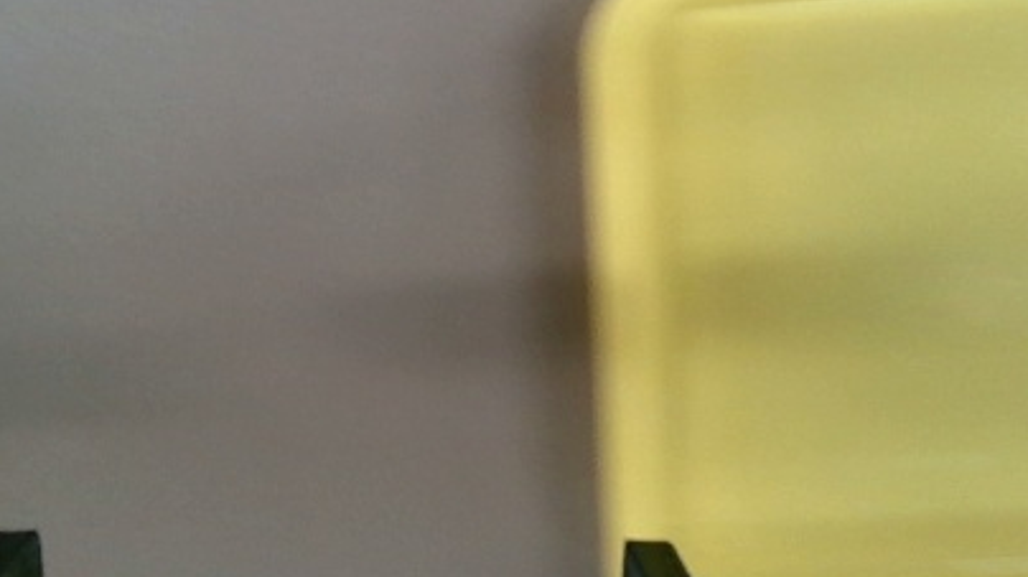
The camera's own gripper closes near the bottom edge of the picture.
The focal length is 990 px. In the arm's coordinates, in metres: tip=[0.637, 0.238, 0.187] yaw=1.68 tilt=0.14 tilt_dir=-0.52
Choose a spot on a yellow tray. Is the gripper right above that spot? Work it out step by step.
Yellow tray: pixel (909, 298)
Going straight down, the gripper lands at: (412, 247)
Error right in the image ~ 0.174 m
Error up in the image ~ -0.018 m
Image right, in the arm's axes = (cos(yaw), sin(yaw)) = (cos(1.68), sin(1.68)) = (-0.109, 0.994)
Image up, in the arm's axes = (-sin(yaw), cos(yaw)) = (-0.994, -0.109)
Move = error right * image right + error up * image up = 0.174 * (-0.109, 0.994) + (-0.018) * (-0.994, -0.109) = (-0.001, 0.175) m
New position = tip + move = (0.637, 0.238) + (-0.001, 0.175) = (0.636, 0.413) m
Distance to move = sqrt((-0.001)**2 + 0.175**2) = 0.175 m
Lined up (within 0.02 m)? 0.175 >= 0.02, so no
